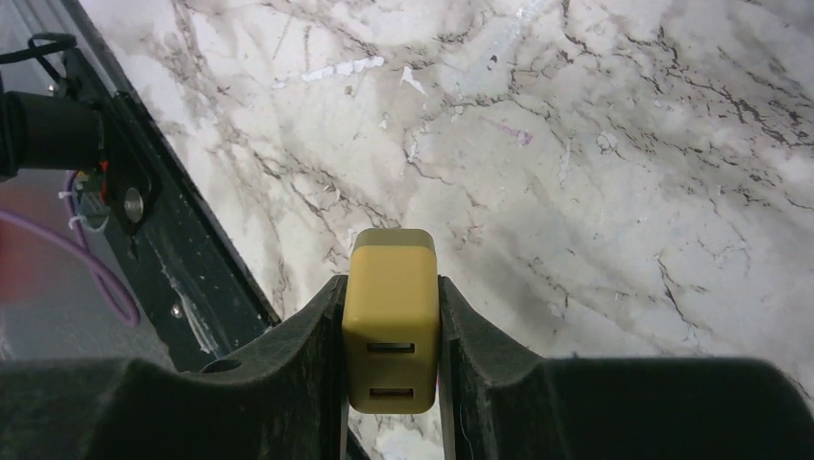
- Does the small yellow plug at pixel column 391, row 316 fit in 4 cm of space side to side?
= yep
- How long is the small yellow plug at pixel column 391, row 316 physically, in cm? Digits only.
= 5.6
